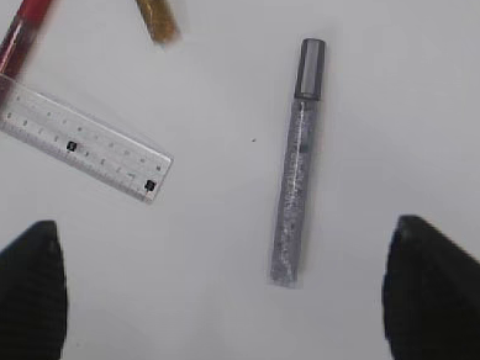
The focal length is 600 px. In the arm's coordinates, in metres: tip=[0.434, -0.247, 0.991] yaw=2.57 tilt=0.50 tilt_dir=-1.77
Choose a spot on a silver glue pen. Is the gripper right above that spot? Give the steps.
Silver glue pen: pixel (296, 163)
Going straight down, the gripper lands at: (288, 169)
Gap right in the picture ≈ 0.005 m
Gap up in the picture ≈ 0.003 m
Picture right, in the arm's axes = (cos(yaw), sin(yaw)) = (cos(2.57), sin(2.57)) = (-0.841, 0.541)
Picture up, in the arm's axes = (-sin(yaw), cos(yaw)) = (-0.541, -0.841)
Move = gap right × picture right + gap up × picture up = 0.005 × (-0.841, 0.541) + 0.003 × (-0.541, -0.841) = (-0.006, 0.000) m
New position = tip + move = (0.434, -0.247) + (-0.006, 0.000) = (0.428, -0.247) m
Distance to move = √((-0.006)² + 0.000²) = 0.006 m
Lined up (within 0.02 m)? 0.006 < 0.02, so yes
